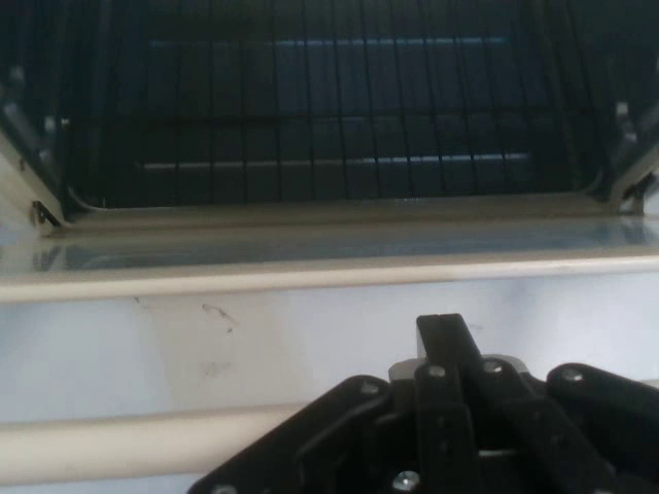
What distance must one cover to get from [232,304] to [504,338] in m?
0.19

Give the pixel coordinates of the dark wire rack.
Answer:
(331, 133)

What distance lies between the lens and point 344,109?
48.3 centimetres

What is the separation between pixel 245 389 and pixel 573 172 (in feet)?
0.95

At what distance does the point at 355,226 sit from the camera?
44.1 centimetres

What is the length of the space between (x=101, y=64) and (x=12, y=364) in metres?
0.23

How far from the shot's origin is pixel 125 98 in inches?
18.46

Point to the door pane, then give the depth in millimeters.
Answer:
(309, 246), 423 millimeters

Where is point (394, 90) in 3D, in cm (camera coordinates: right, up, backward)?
(5.1, 12.3, -49.2)

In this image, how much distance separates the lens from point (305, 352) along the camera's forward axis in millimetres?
423

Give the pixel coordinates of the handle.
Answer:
(123, 444)

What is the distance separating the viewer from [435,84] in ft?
1.63

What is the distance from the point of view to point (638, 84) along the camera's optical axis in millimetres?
401

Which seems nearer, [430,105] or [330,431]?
[330,431]

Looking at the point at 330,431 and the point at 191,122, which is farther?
the point at 191,122

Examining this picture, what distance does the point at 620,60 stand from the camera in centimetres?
42.2

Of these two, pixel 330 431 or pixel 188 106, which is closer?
pixel 330 431

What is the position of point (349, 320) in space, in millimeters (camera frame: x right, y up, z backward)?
(13, -52, -433)

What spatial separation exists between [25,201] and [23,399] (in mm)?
129

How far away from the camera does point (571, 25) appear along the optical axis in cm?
50.1
